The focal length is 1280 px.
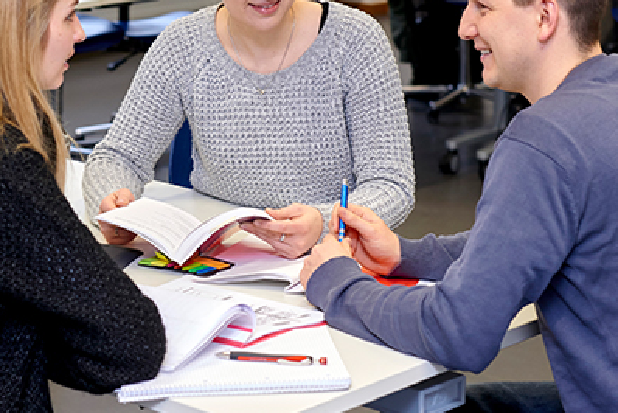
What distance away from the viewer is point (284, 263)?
1964mm

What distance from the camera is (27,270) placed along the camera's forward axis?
1396 mm

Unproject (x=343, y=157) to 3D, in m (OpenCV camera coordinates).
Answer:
(0.06, -0.09, 2.35)

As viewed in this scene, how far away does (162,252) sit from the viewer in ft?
6.36

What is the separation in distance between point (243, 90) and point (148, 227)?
1.56 feet

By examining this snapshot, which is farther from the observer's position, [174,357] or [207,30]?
[207,30]

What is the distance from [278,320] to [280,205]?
0.62m

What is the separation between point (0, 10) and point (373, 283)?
1.99 feet

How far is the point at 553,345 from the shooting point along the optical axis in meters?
1.63

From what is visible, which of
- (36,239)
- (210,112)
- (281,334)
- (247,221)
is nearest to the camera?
(36,239)

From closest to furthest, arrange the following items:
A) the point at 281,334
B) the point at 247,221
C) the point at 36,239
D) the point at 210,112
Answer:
the point at 36,239 < the point at 281,334 < the point at 247,221 < the point at 210,112

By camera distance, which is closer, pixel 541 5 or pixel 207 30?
pixel 541 5

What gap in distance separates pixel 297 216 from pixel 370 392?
48 centimetres

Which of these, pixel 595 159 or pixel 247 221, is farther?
pixel 247 221

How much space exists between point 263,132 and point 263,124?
0.01m

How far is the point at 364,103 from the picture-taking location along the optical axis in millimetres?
2314

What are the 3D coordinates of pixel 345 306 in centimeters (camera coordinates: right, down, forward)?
(5, 13, 172)

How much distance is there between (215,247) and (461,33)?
21.7 inches

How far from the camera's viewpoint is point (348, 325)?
67.1 inches

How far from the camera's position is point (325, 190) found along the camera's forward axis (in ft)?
7.71

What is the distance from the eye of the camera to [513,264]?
151 centimetres

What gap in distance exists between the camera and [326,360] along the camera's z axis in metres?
1.59

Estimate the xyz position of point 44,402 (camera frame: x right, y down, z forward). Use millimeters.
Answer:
(-305, 227, 1479)
